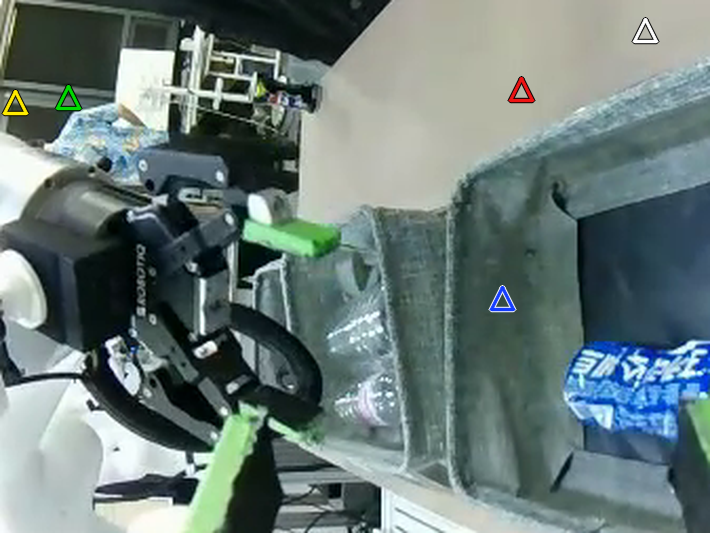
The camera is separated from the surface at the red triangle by 0.602 m.
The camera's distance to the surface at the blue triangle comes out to 0.530 m.
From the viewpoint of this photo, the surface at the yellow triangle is 5.389 m away.
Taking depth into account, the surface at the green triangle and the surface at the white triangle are 5.650 m apart.
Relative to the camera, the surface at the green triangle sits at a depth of 5.441 m.
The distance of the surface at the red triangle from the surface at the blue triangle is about 0.186 m.
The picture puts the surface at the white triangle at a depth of 0.446 m.
